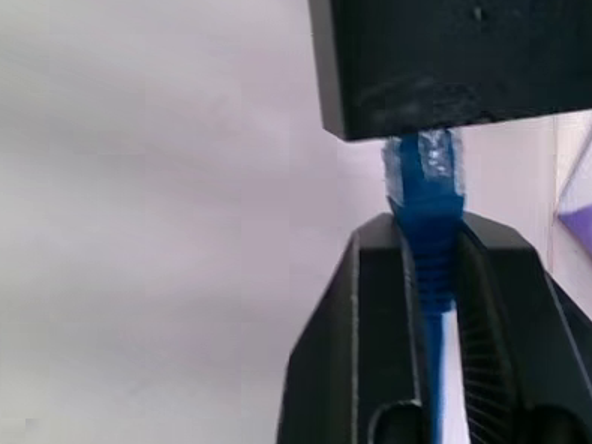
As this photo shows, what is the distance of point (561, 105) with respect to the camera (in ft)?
0.24

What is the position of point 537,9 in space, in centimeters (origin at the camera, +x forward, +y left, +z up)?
(7.0, -3.0, 2.6)

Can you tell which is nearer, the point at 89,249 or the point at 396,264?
the point at 396,264

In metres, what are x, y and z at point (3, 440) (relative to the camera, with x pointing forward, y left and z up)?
(0.115, 0.055, -0.041)

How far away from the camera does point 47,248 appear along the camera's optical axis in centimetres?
12.1

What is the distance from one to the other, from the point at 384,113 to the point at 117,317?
0.08 m

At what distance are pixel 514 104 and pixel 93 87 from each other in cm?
8.9

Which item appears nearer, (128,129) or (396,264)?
(396,264)

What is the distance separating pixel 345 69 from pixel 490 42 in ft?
0.06

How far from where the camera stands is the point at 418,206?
3.36 inches

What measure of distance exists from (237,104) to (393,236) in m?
0.07

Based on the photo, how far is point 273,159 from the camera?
14.2cm

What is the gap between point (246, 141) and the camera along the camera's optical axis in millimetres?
140

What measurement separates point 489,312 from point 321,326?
0.78 inches

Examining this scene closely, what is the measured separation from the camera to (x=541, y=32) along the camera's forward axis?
0.235 feet

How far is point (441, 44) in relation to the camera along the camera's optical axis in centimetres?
7.2

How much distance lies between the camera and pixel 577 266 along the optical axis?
22.4 cm

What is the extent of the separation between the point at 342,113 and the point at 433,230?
0.03 m

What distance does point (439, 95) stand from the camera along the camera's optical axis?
0.240ft

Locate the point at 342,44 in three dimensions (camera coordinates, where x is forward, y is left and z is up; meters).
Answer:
(0.070, -0.006, 0.021)
